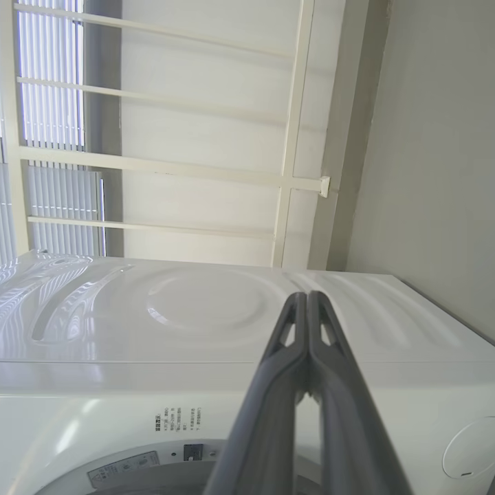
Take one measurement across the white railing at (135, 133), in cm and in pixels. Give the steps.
Real size ≈ 81.9 cm
Edge pixels: (5, 133), (298, 133)
Size in the image = 298 - 5 = 293 px
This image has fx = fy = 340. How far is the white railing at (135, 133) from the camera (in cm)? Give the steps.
Depth = focal length · real size / size in the image = 340 · 81.9 / 293 = 95.0 cm
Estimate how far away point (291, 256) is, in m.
1.248
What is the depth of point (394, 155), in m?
0.876
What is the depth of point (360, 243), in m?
1.036
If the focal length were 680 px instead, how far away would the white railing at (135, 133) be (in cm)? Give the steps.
Depth = focal length · real size / size in the image = 680 · 81.9 / 293 = 190.1 cm
